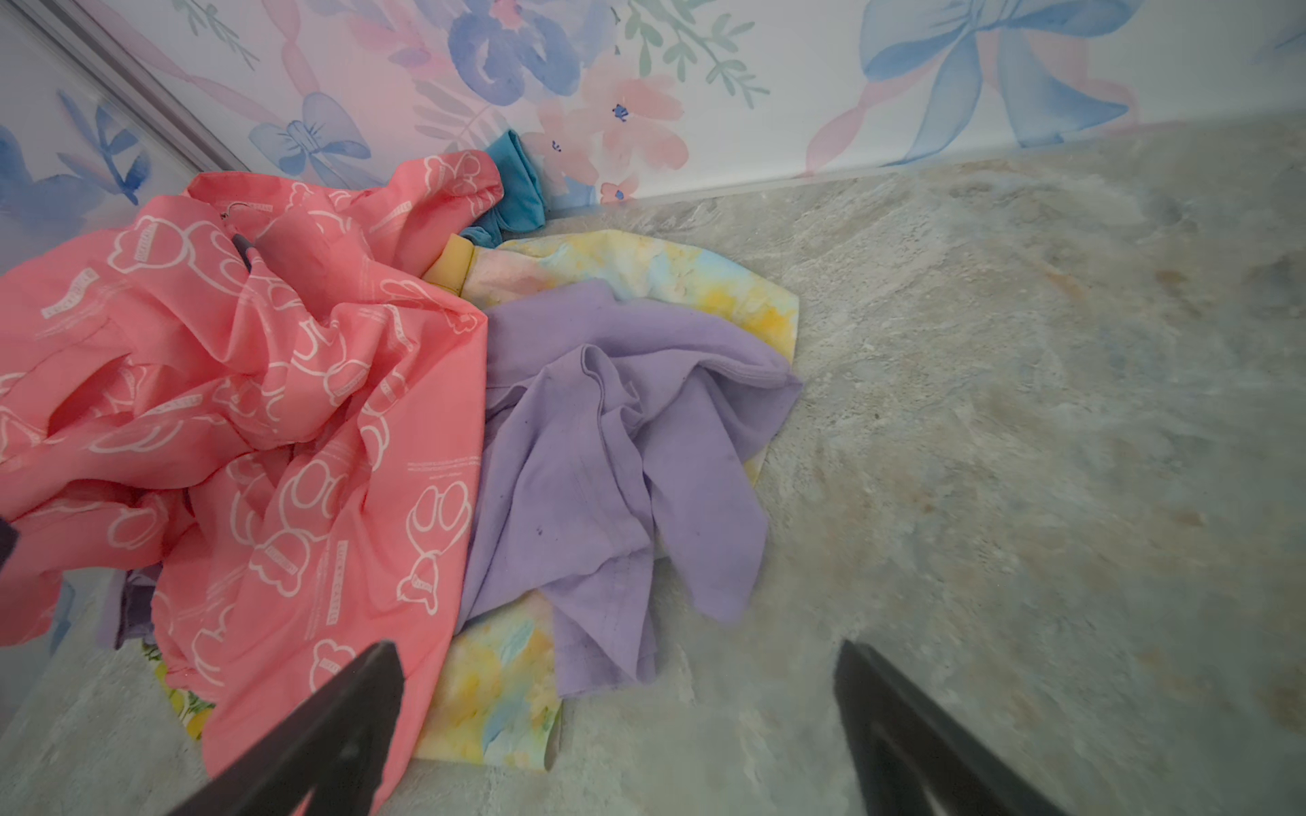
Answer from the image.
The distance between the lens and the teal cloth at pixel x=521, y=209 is 42 cm.
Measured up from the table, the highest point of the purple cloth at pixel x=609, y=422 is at 6 cm.
